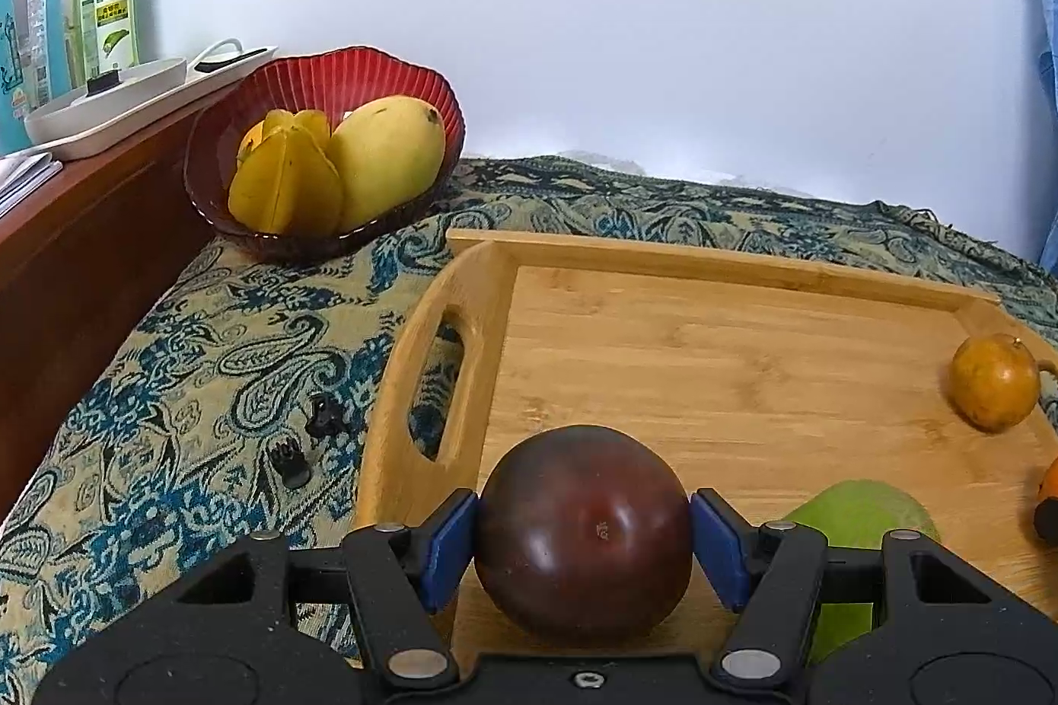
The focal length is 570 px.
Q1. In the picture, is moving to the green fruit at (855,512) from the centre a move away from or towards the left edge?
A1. away from

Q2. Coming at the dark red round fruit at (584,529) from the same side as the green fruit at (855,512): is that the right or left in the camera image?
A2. right

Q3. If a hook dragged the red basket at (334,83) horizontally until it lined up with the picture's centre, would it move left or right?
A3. right

